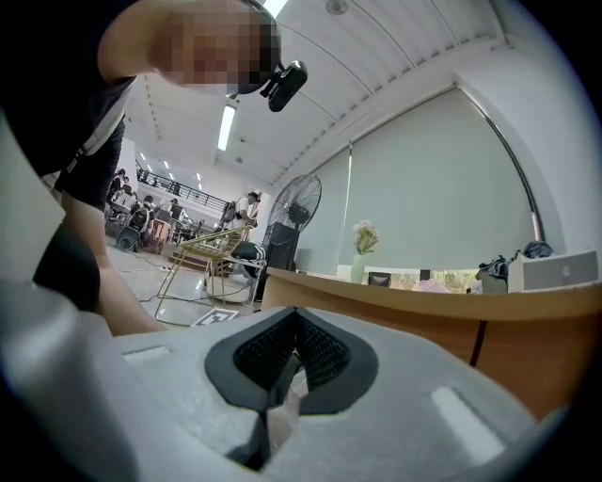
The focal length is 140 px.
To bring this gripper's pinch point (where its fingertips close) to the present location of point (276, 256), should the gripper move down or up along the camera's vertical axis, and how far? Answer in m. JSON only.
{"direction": "down", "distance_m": 0.128}

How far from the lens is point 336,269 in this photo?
59.39 inches

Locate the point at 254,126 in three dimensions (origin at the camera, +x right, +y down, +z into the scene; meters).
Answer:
(-0.865, -2.068, 2.128)

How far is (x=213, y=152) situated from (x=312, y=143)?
2267 mm

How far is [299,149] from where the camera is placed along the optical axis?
100.66 inches

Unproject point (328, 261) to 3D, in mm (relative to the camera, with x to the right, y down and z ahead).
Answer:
(311, 244, 1642)

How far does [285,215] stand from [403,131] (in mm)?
1631

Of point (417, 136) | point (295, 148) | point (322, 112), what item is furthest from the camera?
point (295, 148)

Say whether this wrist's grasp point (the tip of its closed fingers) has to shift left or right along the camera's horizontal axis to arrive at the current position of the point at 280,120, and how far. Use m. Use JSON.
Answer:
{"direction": "left", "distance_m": 0.349}

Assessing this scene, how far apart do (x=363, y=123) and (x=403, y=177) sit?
3.686 feet

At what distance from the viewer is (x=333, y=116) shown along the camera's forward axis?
176.9 cm

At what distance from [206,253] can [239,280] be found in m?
0.905

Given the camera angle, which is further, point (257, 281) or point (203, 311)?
point (257, 281)

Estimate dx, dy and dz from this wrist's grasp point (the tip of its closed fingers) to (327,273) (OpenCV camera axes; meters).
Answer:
(0.300, 0.325, 1.487)

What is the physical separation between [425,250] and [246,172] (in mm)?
4080

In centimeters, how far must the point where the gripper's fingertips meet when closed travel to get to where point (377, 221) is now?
137.0

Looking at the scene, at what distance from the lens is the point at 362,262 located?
1.831 ft

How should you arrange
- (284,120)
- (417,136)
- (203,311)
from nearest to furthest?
(203,311) < (417,136) < (284,120)

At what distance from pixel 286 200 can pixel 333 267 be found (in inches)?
34.74

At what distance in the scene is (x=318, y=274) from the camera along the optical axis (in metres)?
1.718

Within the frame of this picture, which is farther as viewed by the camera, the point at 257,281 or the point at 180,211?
the point at 180,211

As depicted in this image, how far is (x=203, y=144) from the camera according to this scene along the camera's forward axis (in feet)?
8.485

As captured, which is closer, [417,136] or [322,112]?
[417,136]

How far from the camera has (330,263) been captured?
1608mm

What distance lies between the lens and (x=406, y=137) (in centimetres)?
112.3

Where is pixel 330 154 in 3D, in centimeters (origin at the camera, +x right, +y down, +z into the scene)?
(49.0, -146.7, 221.9)

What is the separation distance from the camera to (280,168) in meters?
3.239
